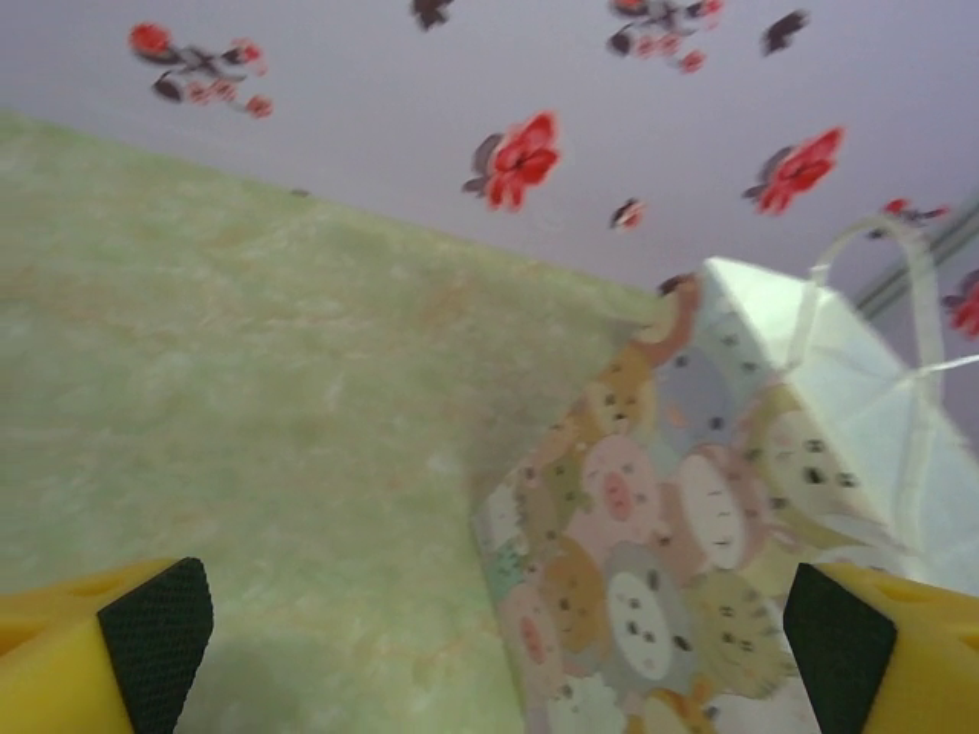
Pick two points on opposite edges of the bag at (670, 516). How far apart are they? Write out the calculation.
Physical size ≈ 29.3 cm
Edge pixels: (481, 561), (964, 447)
Apparent size = sqrt((964 - 481)^2 + (561 - 447)^2) = 496 px
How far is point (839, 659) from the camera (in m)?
0.080
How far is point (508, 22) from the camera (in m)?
0.524
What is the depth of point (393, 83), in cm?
54.9
